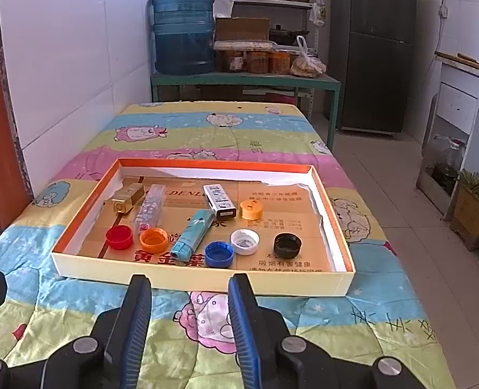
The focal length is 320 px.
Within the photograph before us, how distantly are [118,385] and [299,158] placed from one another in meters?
0.548

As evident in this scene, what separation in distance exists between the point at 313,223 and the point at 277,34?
2.209 metres

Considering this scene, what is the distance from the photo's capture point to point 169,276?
0.282m

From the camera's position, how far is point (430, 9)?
1.861 meters

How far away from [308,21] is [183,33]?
1.442m

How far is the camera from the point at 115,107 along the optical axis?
820 mm

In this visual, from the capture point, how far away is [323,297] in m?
0.300

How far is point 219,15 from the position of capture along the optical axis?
1442 millimetres

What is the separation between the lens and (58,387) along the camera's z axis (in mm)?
54

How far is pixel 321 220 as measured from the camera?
1.318 feet

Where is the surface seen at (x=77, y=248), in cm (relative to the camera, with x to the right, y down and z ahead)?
(-18.2, 6.1, 32.8)

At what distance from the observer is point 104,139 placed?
0.627 metres

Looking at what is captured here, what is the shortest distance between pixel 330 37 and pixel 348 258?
7.942 ft

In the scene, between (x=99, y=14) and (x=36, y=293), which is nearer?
(x=36, y=293)

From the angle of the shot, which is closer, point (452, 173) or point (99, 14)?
point (99, 14)

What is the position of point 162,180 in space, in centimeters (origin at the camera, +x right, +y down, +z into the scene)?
(-11.6, -2.2, 47.6)

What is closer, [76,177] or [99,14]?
[76,177]
